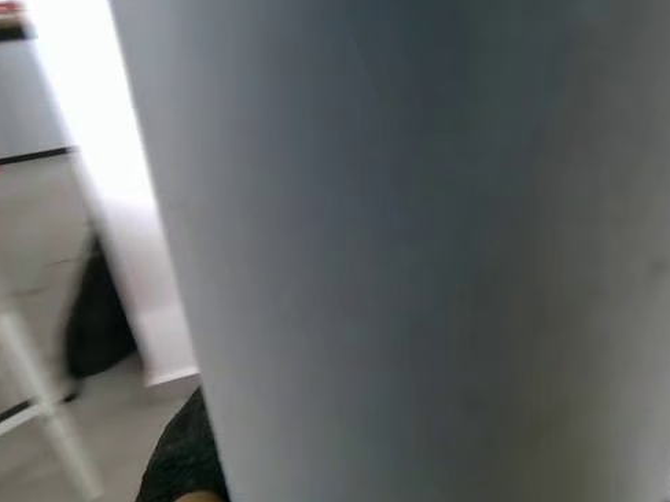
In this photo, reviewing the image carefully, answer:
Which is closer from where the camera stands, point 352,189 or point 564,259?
point 564,259

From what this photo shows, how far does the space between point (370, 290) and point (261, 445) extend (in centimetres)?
3.0

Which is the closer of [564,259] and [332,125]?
[564,259]

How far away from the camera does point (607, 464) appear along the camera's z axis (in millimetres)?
60

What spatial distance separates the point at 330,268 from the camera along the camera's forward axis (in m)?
0.084

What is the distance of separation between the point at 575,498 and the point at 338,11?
56 millimetres

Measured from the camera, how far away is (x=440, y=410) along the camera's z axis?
2.46 inches

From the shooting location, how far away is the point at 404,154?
77mm

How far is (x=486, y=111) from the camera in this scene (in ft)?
0.245

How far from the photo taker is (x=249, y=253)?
0.088 metres

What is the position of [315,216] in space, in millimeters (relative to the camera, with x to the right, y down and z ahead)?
(-3, -5, 83)

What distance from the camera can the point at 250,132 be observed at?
82 mm

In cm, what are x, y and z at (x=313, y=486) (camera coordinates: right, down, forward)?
(-0.2, 2.6, 6.1)

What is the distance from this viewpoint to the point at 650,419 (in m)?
0.059

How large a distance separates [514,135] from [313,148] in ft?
0.092

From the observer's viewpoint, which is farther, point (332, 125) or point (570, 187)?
point (332, 125)

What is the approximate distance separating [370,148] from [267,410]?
0.038 m

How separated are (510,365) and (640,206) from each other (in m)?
0.030

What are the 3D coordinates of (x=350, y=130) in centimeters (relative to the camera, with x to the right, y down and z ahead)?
(0.2, -1.7, 7.8)

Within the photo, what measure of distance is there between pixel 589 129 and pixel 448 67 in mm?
32

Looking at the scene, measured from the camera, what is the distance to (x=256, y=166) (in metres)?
0.083
